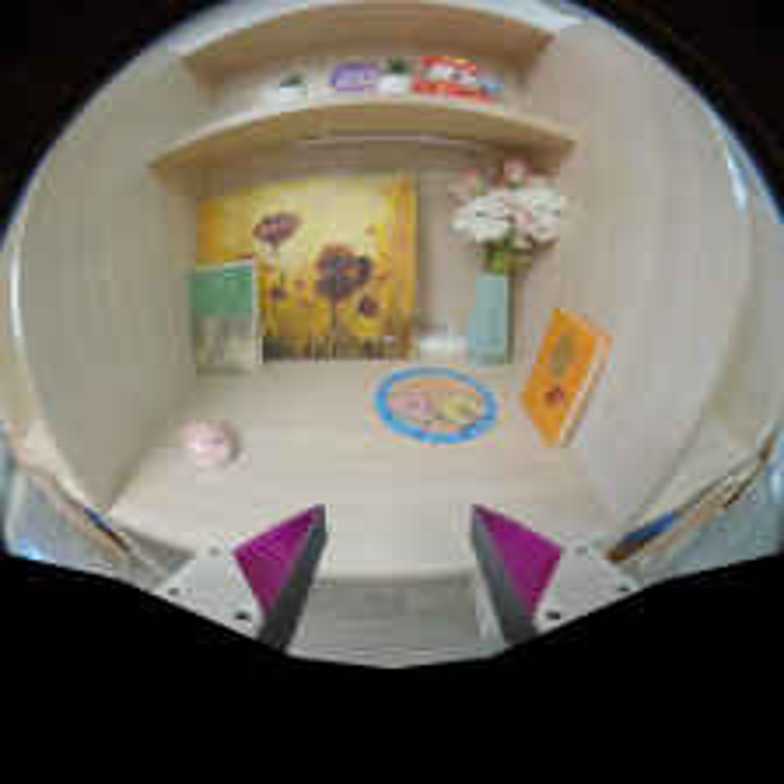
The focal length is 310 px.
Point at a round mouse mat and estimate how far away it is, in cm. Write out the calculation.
Position in the image: (435, 404)
Edge pixels: (376, 406), (495, 406)
Size in the image = 495 - 376 = 119 px
Real size ~ 21.4 cm
Distance from the camera = focal length * real size / size in the image = 310 * 21.4 / 119 = 55.7 cm
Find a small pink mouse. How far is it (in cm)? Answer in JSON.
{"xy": [211, 446], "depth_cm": 38.9}
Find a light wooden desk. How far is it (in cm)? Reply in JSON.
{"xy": [351, 491], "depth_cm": 37.9}
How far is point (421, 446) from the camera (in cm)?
45.2
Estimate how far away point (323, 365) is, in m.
0.641
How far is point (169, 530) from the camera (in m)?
0.289
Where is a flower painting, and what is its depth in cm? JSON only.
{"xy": [337, 267], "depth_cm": 57.8}
